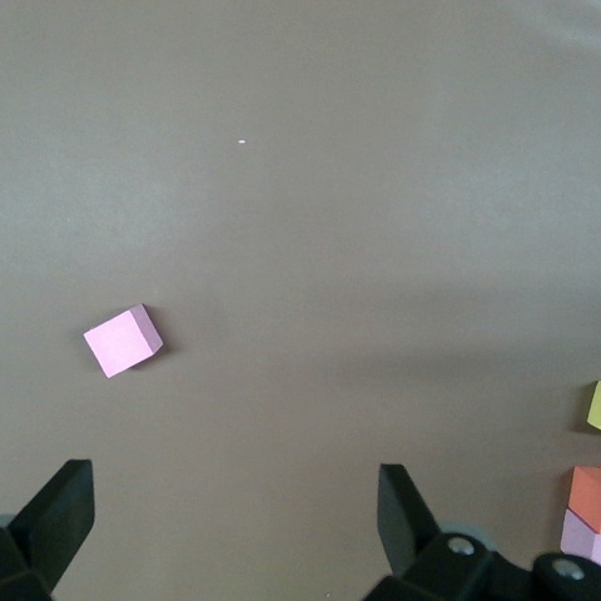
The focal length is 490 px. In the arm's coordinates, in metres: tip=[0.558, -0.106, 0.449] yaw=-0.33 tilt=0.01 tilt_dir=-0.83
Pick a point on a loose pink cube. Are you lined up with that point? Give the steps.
Loose pink cube: pixel (123, 341)
Where the gripper would land: (257, 322)
Offset right in the image ~ -0.155 m
Offset up in the image ~ -0.012 m
Image right, in the arm's axes = (cos(yaw), sin(yaw)) = (cos(-0.33), sin(-0.33)) = (0.946, -0.324)
Image up, in the arm's axes = (-sin(yaw), cos(yaw)) = (0.324, 0.946)
Move = offset right * image right + offset up * image up = -0.155 * (0.946, -0.324) + (-0.012) * (0.324, 0.946) = (-0.151, 0.039) m
New position = tip + move = (0.558, -0.106) + (-0.151, 0.039) = (0.407, -0.067) m
Distance to move = sqrt((-0.151)**2 + 0.039**2) = 0.156 m
Lined up (within 0.02 m)? 0.156 >= 0.02, so no
